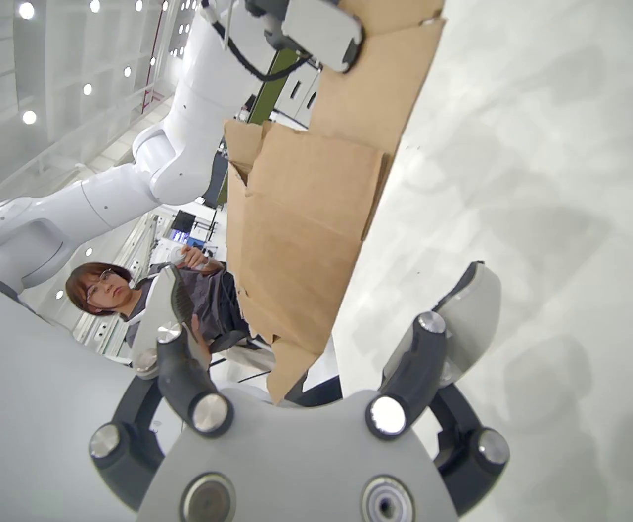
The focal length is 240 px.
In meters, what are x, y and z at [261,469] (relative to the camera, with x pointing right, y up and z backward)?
(-0.010, -0.047, -0.049)

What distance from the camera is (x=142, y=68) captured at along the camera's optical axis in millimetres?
5211

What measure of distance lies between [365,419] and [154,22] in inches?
312.87

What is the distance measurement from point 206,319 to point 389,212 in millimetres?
877

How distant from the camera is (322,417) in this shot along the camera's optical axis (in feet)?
0.188

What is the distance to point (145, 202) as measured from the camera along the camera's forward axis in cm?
40.2

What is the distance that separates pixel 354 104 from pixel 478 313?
97 mm

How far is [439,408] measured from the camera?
0.080 meters

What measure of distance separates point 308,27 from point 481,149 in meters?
0.215

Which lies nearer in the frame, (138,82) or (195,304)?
(195,304)

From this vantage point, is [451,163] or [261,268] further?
[451,163]

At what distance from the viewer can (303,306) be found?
0.137 metres

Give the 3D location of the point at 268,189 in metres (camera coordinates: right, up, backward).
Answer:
(-0.023, 0.035, -0.130)

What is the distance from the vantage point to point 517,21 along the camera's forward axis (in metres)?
0.217

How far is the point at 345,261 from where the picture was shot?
11.2 centimetres

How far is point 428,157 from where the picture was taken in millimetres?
290

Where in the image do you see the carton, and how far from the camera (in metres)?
(306, 208), 0.117 metres

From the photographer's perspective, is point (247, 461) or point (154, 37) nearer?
point (247, 461)
